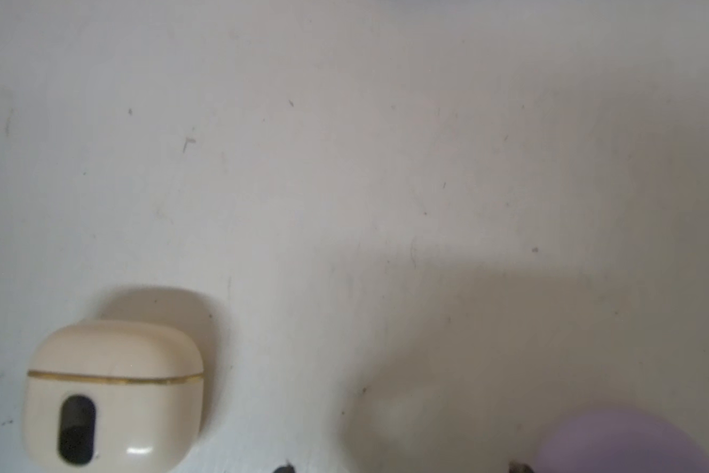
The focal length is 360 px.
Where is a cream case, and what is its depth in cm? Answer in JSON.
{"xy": [115, 398], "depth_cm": 10.3}
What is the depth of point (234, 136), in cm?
13.0
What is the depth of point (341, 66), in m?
0.13
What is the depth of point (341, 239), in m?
0.12
